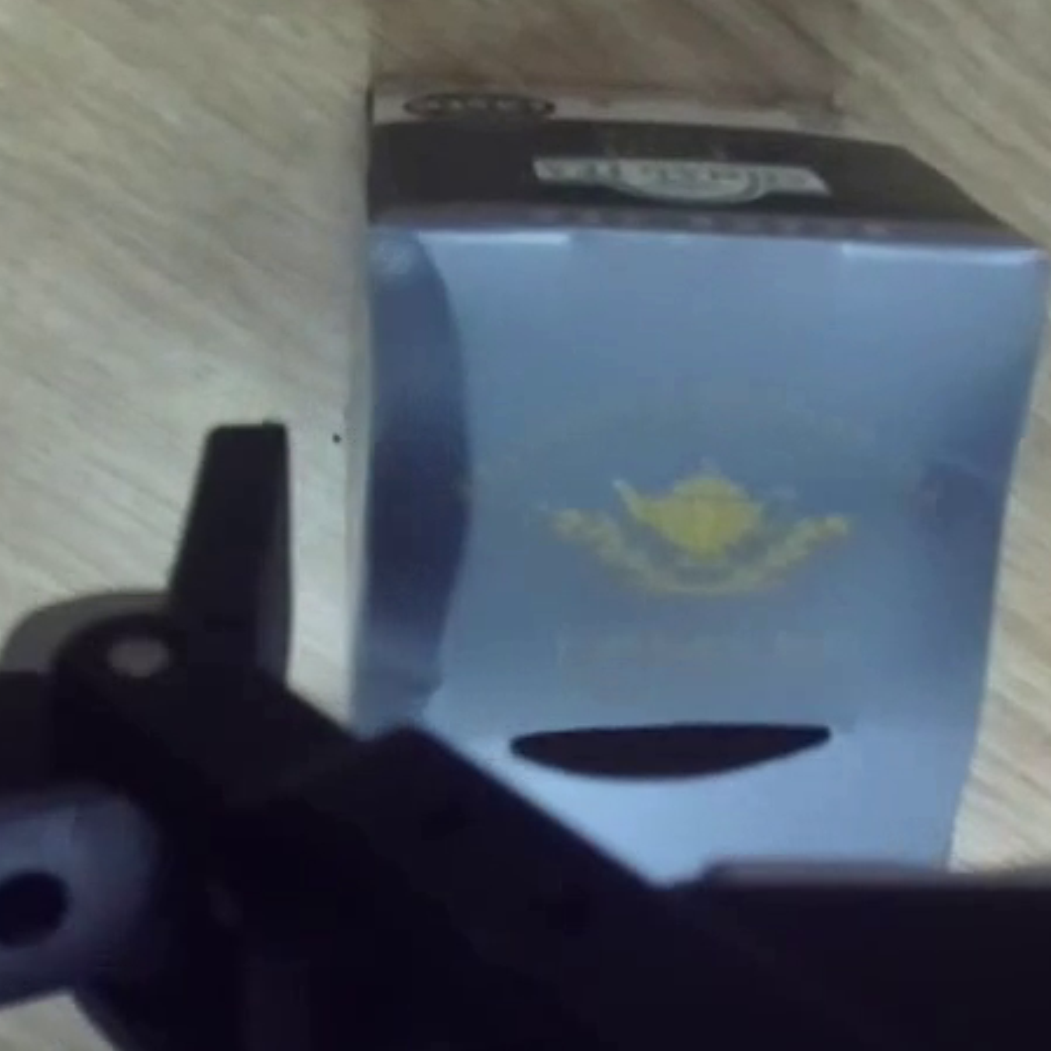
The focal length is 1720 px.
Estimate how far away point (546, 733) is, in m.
0.157
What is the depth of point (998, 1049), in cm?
8.3
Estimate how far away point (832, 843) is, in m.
0.162
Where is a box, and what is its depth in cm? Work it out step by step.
Pixel: (694, 413)
Edge pixels: (366, 472), (1006, 510)
Size in the image = sqrt((1006 - 366)^2 + (510 - 472)^2) = 641 px
Actual size: about 5.8 cm
Depth = focal length * actual size / size in the image = 1720 * 5.8 / 641 = 15.6 cm
